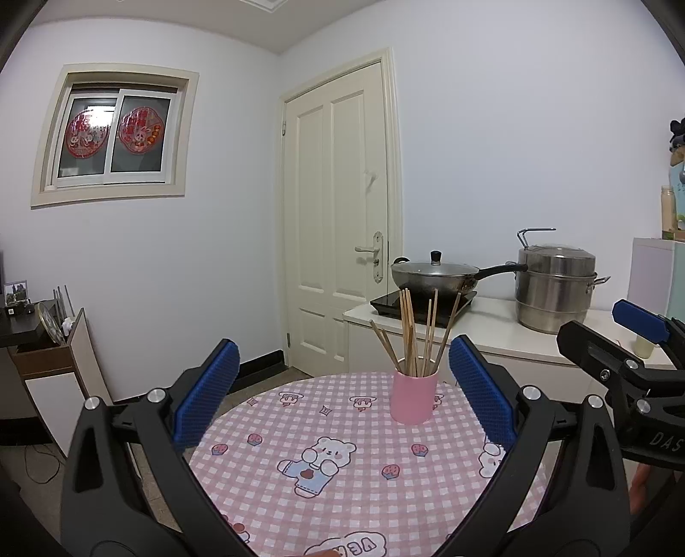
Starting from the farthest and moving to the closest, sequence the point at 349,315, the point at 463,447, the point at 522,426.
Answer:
the point at 349,315 → the point at 463,447 → the point at 522,426

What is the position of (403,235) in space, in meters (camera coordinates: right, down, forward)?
(0.279, -0.134, 1.230)

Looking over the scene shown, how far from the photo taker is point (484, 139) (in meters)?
0.918

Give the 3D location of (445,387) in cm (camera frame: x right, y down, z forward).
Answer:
(22.5, 27.6, 51.5)

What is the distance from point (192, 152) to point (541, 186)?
6.014ft

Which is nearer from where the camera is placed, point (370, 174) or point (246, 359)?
point (370, 174)

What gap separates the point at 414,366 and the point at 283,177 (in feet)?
5.328

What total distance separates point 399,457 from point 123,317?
5.018 ft

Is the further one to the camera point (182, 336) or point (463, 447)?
point (182, 336)

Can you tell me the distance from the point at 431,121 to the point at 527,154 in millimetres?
467

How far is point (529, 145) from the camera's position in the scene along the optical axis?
796 millimetres

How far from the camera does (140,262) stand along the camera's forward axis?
3.825 ft

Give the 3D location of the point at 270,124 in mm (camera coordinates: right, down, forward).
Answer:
(-552, -1043, 1727)

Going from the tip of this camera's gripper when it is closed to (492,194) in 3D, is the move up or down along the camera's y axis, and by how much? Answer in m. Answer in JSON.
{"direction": "up", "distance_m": 0.318}

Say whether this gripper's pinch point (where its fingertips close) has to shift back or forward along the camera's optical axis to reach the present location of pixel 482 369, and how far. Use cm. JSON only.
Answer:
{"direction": "back", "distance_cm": 4.5}

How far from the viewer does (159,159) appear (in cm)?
123.8

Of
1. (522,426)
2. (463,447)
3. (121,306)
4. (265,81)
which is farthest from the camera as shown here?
(265,81)

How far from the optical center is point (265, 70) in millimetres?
1607

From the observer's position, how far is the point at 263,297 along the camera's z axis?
6.015ft

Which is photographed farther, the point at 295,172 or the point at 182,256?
the point at 295,172

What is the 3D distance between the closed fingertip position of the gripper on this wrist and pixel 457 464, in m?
0.360

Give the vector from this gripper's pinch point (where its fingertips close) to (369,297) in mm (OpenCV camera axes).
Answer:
(134, 145, 1270)

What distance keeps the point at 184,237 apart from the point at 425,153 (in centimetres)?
139.7

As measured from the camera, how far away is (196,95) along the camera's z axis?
125.9 cm

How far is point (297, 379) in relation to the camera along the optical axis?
1757 mm

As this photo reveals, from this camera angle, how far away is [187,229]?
1379mm

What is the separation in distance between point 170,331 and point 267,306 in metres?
0.747
